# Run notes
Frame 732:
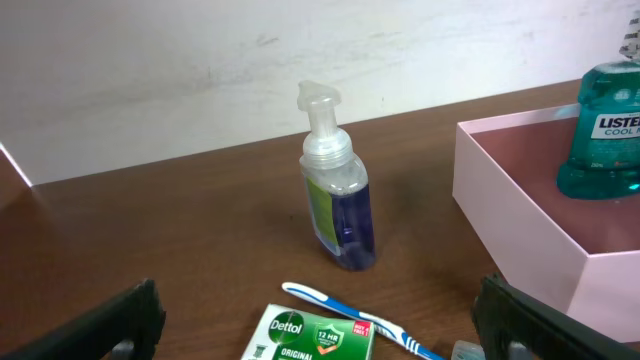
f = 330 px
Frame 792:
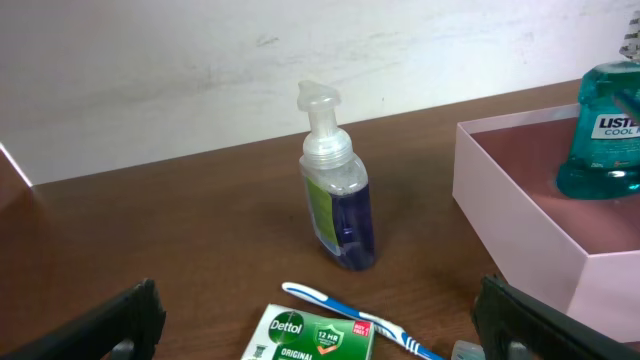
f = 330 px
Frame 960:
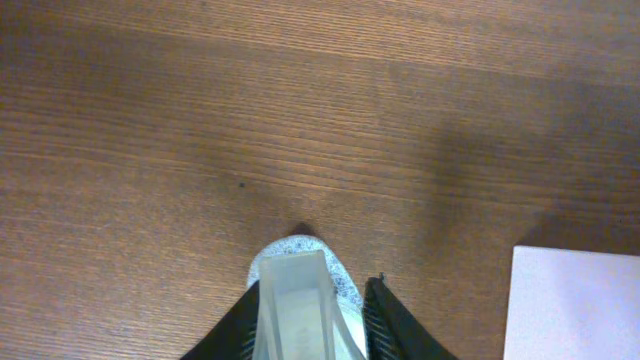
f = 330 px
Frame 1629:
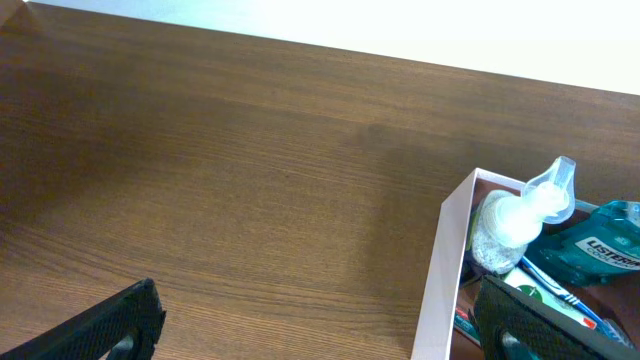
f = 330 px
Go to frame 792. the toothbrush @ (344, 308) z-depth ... 27.2 cm
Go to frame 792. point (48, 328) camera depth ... 32.5 cm
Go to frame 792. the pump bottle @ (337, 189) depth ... 26.5 cm
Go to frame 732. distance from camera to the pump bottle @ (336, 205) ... 27.2 cm
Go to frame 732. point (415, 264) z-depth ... 31.2 cm
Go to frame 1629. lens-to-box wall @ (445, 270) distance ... 32.6 cm
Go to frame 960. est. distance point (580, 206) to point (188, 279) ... 28.7 cm
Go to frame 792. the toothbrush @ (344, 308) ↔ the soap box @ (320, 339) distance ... 4.8 cm
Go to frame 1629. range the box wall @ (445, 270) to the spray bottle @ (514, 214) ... 9.2 cm
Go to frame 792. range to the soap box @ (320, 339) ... 22.9 cm
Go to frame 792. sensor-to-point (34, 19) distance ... 49.8 cm
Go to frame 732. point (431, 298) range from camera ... 27.8 cm
